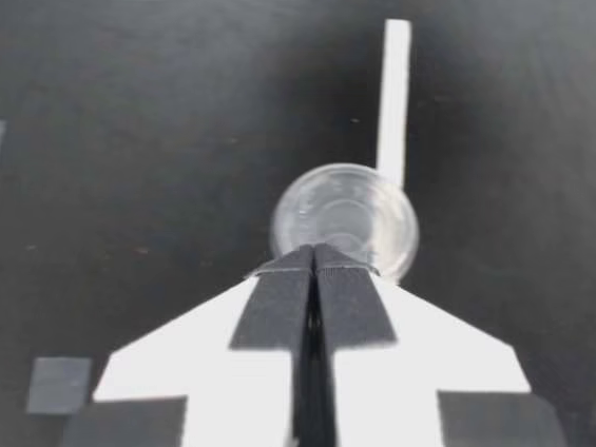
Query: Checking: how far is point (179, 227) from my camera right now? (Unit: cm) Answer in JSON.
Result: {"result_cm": 24.3}
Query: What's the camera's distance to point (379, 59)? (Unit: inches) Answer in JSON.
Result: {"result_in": 10.4}
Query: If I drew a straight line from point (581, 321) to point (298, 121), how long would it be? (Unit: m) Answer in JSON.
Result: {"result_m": 0.125}
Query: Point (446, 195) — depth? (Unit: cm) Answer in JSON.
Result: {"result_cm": 24.5}
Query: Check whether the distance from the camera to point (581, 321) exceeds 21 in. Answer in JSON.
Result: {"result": false}
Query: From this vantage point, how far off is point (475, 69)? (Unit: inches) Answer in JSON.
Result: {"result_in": 10.3}
